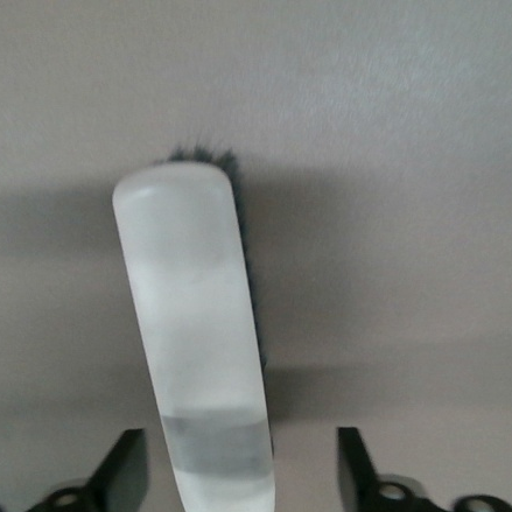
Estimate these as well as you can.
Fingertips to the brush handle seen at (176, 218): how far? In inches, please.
3 inches
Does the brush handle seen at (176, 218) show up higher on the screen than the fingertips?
yes
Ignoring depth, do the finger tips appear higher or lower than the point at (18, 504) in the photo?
higher
